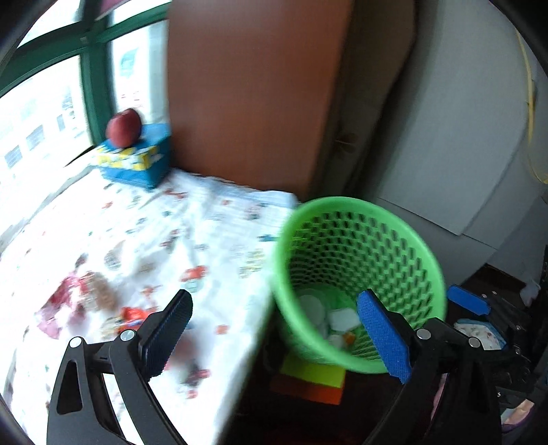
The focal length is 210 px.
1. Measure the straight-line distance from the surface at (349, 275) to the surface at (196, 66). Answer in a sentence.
From the surface at (349, 275) to the surface at (196, 66) it is 50.5 centimetres.
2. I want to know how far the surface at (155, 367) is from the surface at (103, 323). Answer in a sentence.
The distance from the surface at (155, 367) to the surface at (103, 323) is 24.9 centimetres.
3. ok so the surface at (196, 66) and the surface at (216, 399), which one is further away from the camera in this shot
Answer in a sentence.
Measured from the camera, the farther of the surface at (196, 66) and the surface at (216, 399) is the surface at (196, 66).
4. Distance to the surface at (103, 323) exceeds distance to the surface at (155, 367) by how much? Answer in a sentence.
Measured from the camera, the surface at (103, 323) sits behind the surface at (155, 367) by 14.1 centimetres.
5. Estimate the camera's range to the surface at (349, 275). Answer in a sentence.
The surface at (349, 275) sits 43.4 centimetres from the camera.
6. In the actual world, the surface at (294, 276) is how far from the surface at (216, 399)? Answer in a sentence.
The real-world distance between the surface at (294, 276) and the surface at (216, 399) is approximately 27.6 centimetres.
